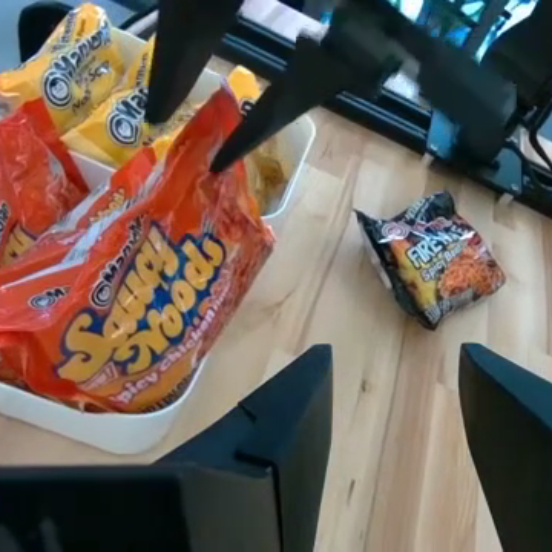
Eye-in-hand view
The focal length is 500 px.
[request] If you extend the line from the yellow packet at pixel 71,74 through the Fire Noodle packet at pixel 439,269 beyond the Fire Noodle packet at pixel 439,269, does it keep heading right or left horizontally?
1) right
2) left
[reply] 1)
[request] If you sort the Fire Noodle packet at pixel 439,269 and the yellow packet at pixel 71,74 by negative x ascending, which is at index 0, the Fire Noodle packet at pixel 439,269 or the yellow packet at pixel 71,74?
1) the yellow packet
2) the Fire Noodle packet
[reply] 2)
